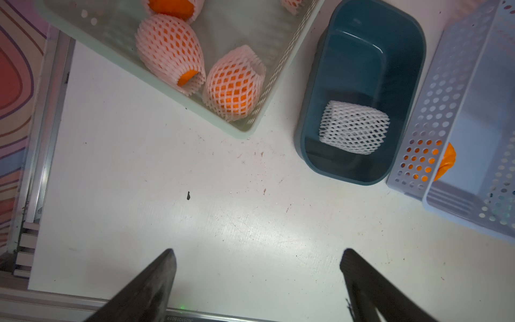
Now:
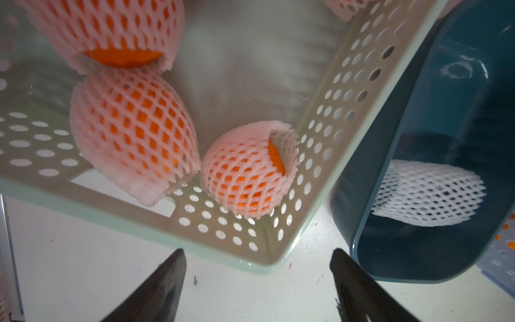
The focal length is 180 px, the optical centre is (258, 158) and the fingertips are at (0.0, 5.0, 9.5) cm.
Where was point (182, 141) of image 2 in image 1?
[196, 57]
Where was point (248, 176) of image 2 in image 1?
[237, 75]
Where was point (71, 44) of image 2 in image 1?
out of view
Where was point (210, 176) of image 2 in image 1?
[210, 83]
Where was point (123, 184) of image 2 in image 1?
[165, 71]
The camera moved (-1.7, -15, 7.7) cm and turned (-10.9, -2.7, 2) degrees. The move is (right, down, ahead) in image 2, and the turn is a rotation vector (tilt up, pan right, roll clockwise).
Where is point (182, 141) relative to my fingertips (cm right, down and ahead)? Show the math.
Same point in image 1: (196, 57)
Lens distortion: small, but non-square pixels can throw off triangulation
Depth by eye ≈ 12.8 cm
Right of the camera = (x - centre x) · depth / focal length = (182 - 258) · 12.8 / 180 = -5.4 cm
Down from the camera = (y - centre y) · depth / focal length = (141 - 158) · 12.8 / 180 = -1.2 cm
Offset = (right, down, depth) - fingertips = (-5.4, -1.2, 12.8) - (0.0, 5.0, 9.5) = (-5.4, -6.2, 3.3) cm
Is that point where the fingertips would close? no
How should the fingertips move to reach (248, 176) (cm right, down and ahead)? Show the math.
Same point in image 1: (237, 75)
Lens distortion: small, but non-square pixels can throw off triangulation
Depth by eye ≈ 12.9 cm
Right of the camera = (x - centre x) · depth / focal length = (248 - 258) · 12.9 / 180 = -0.7 cm
Down from the camera = (y - centre y) · depth / focal length = (176 - 158) · 12.9 / 180 = 1.3 cm
Offset = (right, down, depth) - fingertips = (-0.7, 1.3, 12.9) - (0.0, 5.0, 9.5) = (-0.7, -3.7, 3.4) cm
Is that point where the fingertips would close? no
